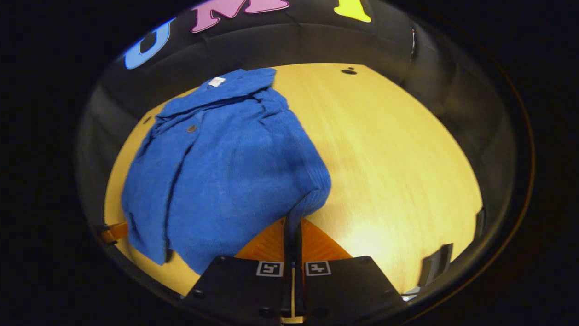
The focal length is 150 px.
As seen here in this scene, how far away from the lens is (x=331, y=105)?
25.7cm

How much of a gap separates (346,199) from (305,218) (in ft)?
0.17

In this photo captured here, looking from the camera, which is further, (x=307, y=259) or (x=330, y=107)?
(x=330, y=107)

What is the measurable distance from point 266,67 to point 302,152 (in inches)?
20.81

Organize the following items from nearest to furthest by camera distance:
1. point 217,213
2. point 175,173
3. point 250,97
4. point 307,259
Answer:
point 307,259 → point 217,213 → point 175,173 → point 250,97

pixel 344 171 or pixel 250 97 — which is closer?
pixel 344 171

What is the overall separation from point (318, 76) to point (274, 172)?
0.37 metres

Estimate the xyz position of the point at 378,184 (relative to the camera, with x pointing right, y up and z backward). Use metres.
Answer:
(0.109, -0.029, -0.156)

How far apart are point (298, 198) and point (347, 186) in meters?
0.06

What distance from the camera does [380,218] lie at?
5.17 inches

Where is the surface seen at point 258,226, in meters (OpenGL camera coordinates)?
(-0.032, -0.075, -0.138)

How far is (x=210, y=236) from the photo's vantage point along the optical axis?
130 mm

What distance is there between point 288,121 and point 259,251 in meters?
0.19

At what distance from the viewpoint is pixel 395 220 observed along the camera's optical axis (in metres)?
0.12

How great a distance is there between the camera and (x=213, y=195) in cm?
16.3

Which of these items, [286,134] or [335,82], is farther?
[335,82]

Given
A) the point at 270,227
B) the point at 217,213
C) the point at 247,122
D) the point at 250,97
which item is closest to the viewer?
the point at 270,227

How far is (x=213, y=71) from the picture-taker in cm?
43.7

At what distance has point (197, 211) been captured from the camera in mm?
150

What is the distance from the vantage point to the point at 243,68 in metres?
0.46

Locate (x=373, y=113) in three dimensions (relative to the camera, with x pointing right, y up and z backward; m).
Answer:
(0.160, 0.108, -0.235)

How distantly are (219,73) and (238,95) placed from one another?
1.170 feet

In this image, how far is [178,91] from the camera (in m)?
0.47
